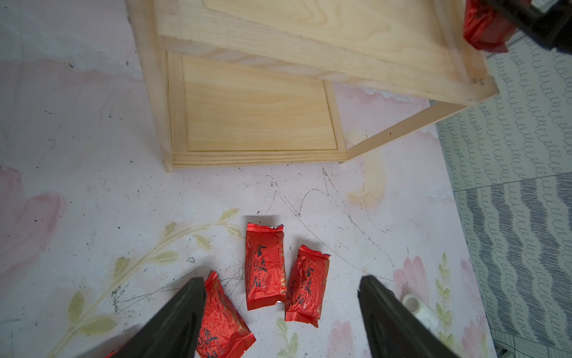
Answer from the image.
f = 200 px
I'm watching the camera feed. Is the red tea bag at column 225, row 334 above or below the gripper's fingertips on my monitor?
below
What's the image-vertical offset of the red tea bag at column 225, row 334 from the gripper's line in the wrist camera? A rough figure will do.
164 millimeters down
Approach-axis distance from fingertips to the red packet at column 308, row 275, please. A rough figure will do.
approximately 133 millimeters
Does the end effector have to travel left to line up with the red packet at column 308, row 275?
no
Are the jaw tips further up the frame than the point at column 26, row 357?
yes
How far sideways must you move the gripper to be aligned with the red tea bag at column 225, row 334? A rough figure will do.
64 millimeters to the left
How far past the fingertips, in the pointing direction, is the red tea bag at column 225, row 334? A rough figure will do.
approximately 63 millimeters
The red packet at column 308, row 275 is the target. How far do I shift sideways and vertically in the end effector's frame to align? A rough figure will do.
38 millimeters to the right; 162 millimeters down
